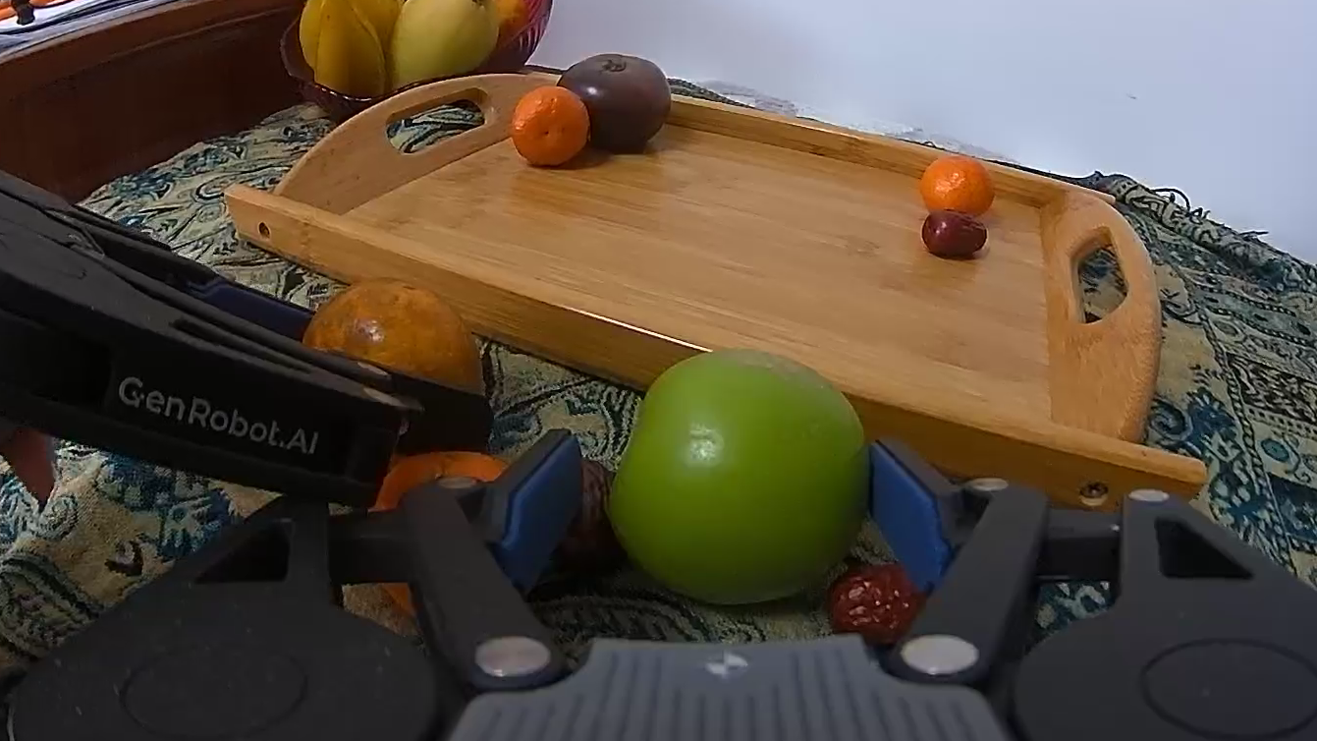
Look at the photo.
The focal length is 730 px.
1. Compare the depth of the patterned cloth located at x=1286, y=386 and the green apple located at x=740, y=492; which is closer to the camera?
the green apple
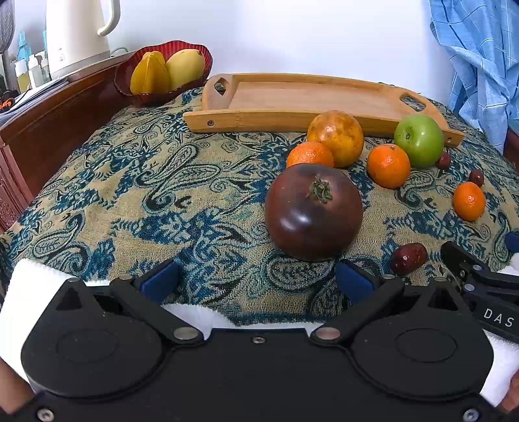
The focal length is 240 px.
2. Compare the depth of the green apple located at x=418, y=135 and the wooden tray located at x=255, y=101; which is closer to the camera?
the green apple
